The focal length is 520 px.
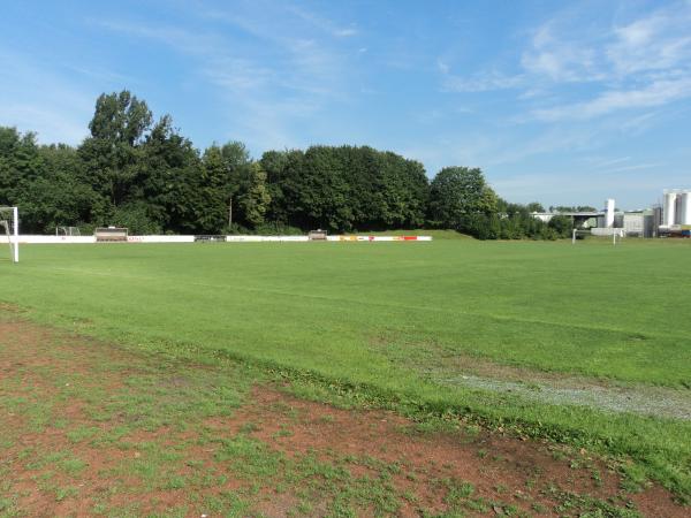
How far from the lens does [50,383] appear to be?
6.92 metres

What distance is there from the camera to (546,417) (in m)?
5.79

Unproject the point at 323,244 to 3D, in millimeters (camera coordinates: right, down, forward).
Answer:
(-3162, -2027, 72812)

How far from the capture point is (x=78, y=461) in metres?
4.56

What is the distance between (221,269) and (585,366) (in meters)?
21.2

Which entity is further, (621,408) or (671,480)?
(621,408)

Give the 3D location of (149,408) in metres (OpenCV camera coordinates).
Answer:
(-2.27, 1.73, 5.99)

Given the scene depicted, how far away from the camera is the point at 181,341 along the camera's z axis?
31.9ft

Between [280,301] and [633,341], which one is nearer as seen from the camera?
[633,341]

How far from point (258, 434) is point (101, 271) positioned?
23.2m

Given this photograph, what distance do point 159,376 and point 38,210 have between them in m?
80.1

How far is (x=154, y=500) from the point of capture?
3938 millimetres

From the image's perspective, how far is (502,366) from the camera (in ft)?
27.0

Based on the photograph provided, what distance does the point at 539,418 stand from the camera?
5750 mm

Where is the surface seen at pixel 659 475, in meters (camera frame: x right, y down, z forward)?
(2.66, 1.84, 4.38)

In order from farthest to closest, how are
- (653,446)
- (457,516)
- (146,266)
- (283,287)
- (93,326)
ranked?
(146,266) → (283,287) → (93,326) → (653,446) → (457,516)

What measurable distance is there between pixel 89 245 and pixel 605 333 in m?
57.4

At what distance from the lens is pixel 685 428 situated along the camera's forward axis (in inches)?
216

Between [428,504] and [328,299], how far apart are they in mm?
11927

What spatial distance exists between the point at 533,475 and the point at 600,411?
2.10 metres

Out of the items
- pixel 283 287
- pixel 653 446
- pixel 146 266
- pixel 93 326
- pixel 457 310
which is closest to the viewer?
pixel 653 446

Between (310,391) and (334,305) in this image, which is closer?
(310,391)

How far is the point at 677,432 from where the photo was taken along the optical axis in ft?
17.6
